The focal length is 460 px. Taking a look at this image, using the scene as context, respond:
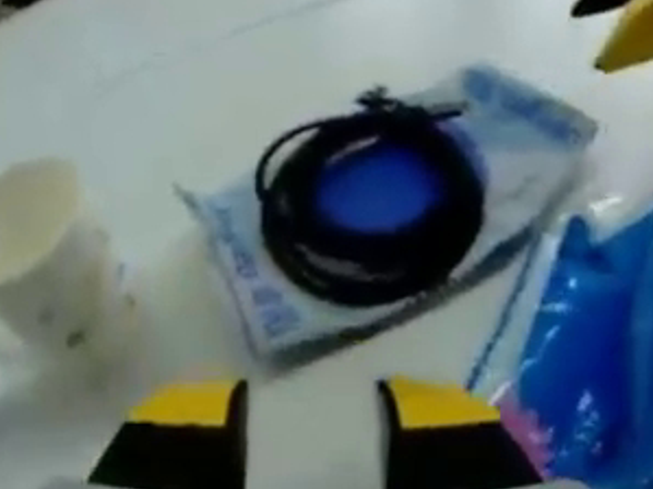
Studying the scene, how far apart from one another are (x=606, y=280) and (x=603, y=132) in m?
0.137

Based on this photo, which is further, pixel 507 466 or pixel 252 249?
pixel 252 249

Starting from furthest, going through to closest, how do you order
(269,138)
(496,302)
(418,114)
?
(269,138) → (418,114) → (496,302)

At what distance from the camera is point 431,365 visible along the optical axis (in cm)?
17.9

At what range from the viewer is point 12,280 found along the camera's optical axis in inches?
4.99

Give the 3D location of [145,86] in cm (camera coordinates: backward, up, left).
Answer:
(-37.1, 13.7, 16.1)

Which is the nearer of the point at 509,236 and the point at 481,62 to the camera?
the point at 509,236

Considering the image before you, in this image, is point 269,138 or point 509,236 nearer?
point 509,236

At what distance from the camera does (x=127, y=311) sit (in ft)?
0.618

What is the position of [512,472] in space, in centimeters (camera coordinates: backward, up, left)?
(-7.5, -4.4, -3.5)

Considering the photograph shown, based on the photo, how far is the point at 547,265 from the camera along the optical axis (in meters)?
0.188

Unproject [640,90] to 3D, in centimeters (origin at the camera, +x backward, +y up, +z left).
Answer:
(-27.9, 10.8, -24.1)

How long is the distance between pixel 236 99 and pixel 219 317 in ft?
0.621

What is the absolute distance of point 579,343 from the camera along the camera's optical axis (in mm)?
154

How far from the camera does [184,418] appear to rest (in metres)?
0.086

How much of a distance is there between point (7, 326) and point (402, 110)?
0.220 meters

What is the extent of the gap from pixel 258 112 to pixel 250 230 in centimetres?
12.5

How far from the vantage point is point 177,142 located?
0.303m

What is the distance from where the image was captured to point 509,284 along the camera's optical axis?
19.7 centimetres

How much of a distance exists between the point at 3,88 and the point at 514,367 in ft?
1.945

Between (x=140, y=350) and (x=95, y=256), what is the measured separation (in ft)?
0.191

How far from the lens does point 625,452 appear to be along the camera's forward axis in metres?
0.119

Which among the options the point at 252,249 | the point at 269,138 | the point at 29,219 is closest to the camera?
the point at 29,219
